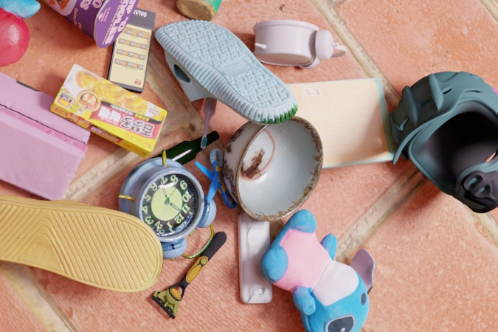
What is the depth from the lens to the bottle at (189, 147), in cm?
100.8
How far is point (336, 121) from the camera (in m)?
1.090
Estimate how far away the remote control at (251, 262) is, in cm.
100.9
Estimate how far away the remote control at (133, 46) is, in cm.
103.4
